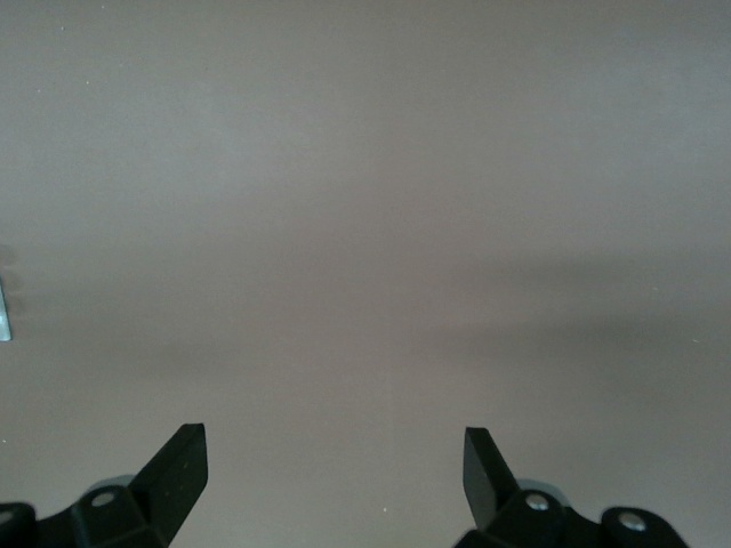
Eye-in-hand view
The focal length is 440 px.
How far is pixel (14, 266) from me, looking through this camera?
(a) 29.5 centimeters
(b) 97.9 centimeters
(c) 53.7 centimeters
c
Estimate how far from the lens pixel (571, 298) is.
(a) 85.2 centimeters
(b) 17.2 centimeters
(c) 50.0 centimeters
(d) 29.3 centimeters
c
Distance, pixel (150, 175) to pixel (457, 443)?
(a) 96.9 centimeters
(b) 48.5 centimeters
b
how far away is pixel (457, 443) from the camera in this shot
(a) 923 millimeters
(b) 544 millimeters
b
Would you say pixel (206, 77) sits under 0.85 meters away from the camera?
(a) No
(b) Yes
b
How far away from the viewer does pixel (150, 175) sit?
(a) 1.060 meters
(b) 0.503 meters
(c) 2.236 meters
b
